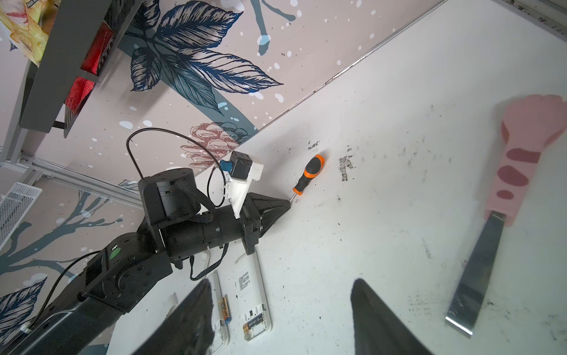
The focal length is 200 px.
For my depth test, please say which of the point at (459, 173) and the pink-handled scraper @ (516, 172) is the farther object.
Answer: The point at (459, 173)
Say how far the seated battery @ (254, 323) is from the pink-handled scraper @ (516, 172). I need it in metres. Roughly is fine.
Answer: About 0.37 metres
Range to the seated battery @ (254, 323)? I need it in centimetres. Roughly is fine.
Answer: About 32 centimetres
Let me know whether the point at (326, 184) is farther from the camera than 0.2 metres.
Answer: Yes
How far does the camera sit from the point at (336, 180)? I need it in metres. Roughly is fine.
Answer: About 0.35 metres
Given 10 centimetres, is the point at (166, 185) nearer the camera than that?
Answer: No
